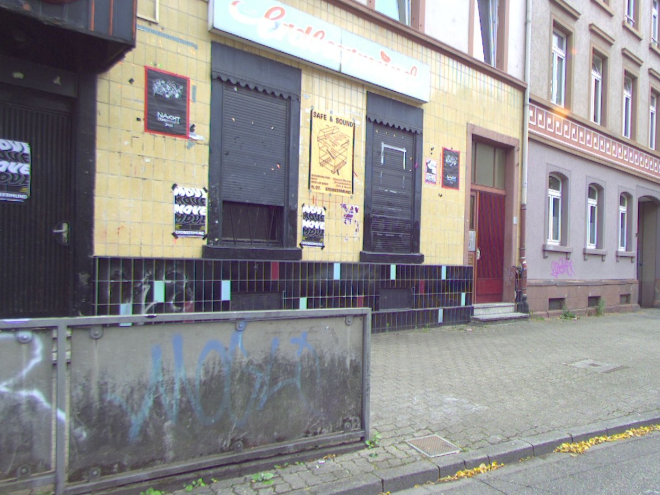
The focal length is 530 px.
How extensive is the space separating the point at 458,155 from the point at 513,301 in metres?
3.40

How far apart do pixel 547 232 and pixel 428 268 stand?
4569 millimetres

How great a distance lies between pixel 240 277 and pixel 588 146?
35.4 feet

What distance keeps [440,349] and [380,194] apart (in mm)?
2742

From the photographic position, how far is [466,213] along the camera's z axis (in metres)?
10.3

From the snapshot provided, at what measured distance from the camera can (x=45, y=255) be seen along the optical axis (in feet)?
19.5

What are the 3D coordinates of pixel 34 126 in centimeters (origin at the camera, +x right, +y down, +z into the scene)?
(-310, -122, 587)

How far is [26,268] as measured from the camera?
231 inches

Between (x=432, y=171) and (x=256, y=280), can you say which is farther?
(x=432, y=171)

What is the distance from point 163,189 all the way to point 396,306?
430cm

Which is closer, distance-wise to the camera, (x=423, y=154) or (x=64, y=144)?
(x=64, y=144)

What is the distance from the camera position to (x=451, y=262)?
388 inches

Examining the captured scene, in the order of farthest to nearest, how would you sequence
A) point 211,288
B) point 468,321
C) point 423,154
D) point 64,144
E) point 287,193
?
point 468,321 > point 423,154 > point 287,193 > point 211,288 > point 64,144

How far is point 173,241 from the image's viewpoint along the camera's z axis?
667cm

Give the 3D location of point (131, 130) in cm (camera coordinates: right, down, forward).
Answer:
(-227, -129, 635)

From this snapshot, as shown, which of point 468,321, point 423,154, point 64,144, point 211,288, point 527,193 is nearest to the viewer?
point 64,144

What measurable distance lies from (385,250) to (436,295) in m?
1.50

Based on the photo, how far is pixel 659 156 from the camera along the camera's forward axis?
16.9 m

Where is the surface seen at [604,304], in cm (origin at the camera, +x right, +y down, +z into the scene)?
(748, 151, 1379)

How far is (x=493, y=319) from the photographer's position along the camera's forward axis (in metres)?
10.2

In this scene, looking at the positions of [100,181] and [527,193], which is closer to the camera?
[100,181]

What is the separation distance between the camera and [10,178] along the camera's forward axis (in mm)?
5735

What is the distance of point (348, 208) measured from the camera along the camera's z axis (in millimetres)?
8434
